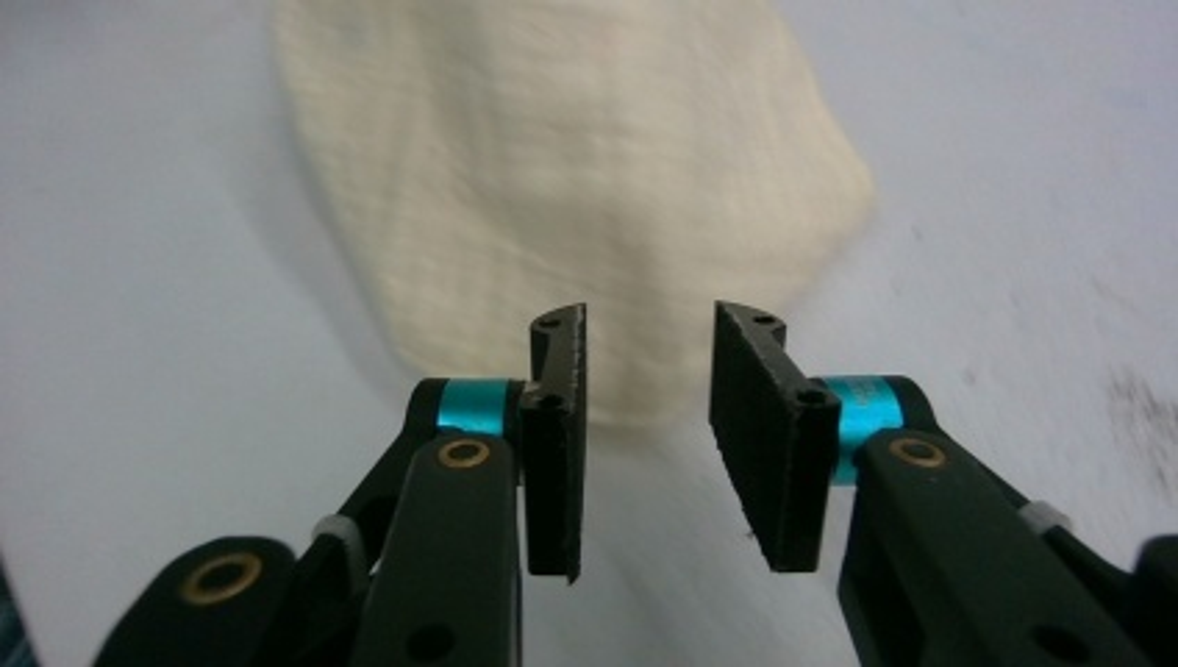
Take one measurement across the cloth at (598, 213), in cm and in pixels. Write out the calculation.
Physical size ≈ 15.7 cm
Endpoints: (329, 213), (868, 213)
Apparent size = 868 - 329 = 539 px
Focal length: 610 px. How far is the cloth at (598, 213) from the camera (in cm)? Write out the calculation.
Distance = focal length · physical size / apparent size = 610 · 15.7 / 539 = 17.8 cm
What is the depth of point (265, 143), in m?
0.201
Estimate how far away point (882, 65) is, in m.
0.195
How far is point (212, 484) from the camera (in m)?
0.145
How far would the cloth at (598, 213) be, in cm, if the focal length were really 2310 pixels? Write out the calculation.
Distance = focal length · physical size / apparent size = 2310 · 15.7 / 539 = 67.3 cm
